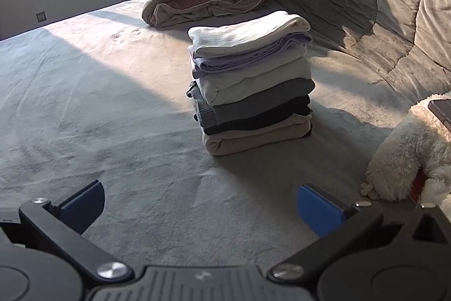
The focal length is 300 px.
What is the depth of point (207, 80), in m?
0.455
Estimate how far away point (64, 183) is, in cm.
50.2
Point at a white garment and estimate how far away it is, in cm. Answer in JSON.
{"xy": [255, 33], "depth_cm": 43.8}
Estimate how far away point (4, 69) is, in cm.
105.4
